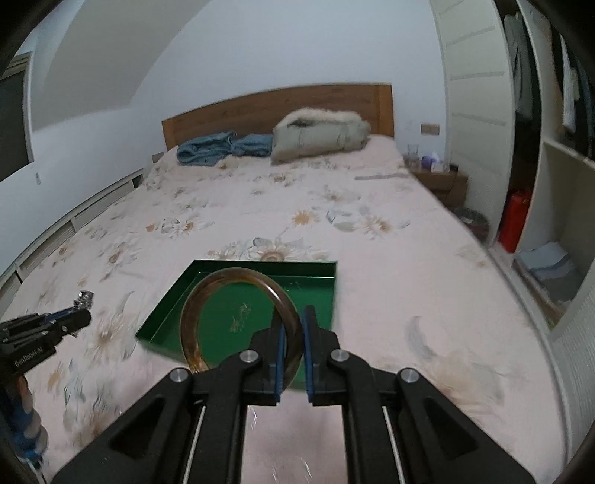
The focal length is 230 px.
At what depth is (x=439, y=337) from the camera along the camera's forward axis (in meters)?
0.259

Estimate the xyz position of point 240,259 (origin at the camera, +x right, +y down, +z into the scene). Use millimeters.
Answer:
(-115, 20, 480)

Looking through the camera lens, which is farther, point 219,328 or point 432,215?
point 432,215

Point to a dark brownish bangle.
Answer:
[238,317]

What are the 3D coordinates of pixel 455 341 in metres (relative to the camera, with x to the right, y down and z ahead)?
(0.228, 0.129, 0.247)

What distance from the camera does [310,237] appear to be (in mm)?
532

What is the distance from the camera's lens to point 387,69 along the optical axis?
1.137m

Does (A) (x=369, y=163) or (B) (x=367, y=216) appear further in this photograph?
(A) (x=369, y=163)

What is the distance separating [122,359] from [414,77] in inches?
80.37

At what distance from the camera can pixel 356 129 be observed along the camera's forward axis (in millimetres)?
1070

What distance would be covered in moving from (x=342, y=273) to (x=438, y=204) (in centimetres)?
46.6

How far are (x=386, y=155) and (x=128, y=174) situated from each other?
220.3 cm

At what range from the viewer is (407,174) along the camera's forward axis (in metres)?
0.894

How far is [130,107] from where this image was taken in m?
1.472

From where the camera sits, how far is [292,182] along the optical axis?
0.902 m

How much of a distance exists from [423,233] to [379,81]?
4.547 ft

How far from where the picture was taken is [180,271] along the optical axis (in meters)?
0.473

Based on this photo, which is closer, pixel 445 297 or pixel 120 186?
pixel 445 297
